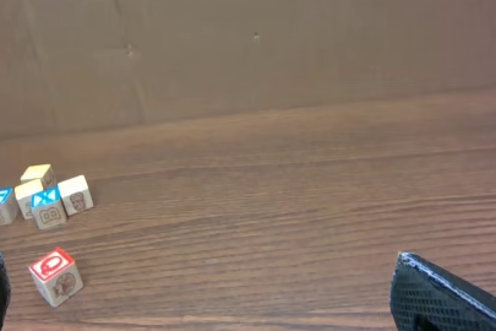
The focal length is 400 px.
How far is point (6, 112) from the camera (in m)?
0.67
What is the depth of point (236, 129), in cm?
59.1
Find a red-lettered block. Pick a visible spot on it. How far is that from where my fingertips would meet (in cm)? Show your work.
Where the fingertips would meet: pixel (196, 274), depth: about 9.5 cm
Red-lettered block: pixel (55, 270), depth: about 33.3 cm
Forward = object depth - fingertip depth = 33.3 - 9.5 = 23.8 cm
Right of the fingertips: about -11.9 cm
Down from the fingertips: about 8.5 cm
Straight-line distance = sqrt(forward^2 + right^2 + down^2) = sqrt(23.8^2 + (-11.9)^2 + 8.5^2) = 27.9 cm
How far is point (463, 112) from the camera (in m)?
0.53
